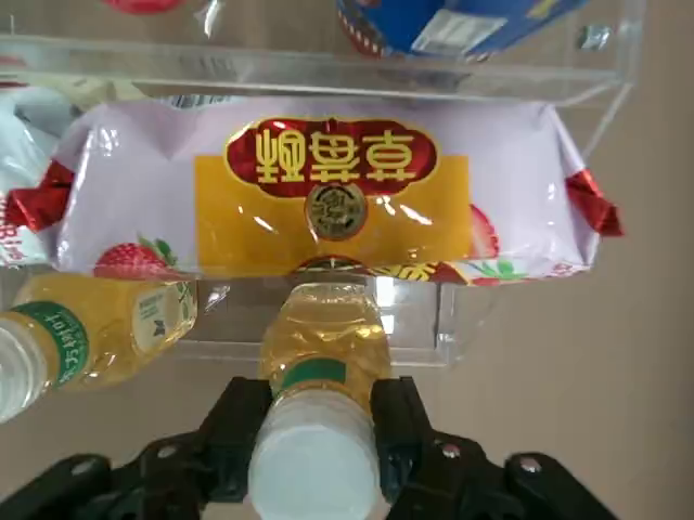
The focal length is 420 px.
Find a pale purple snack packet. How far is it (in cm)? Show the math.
Pixel: (326, 190)
Edges: (72, 184), (600, 194)
Size in the image = sqrt((600 - 72)^2 + (194 - 184)^2) = 528 px
Physical size: about 16.1 cm
Depth = focal length * physical size / size in the image = 420 * 16.1 / 528 = 12.8 cm
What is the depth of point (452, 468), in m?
0.094
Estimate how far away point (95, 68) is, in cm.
13.3
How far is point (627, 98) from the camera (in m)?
0.295
